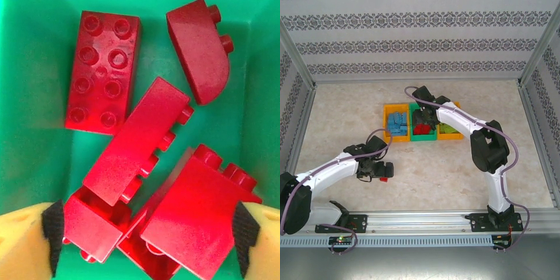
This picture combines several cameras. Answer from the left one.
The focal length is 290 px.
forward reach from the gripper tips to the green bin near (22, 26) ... 4.3 centimeters
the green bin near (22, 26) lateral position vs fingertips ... Left: 4.8 centimeters
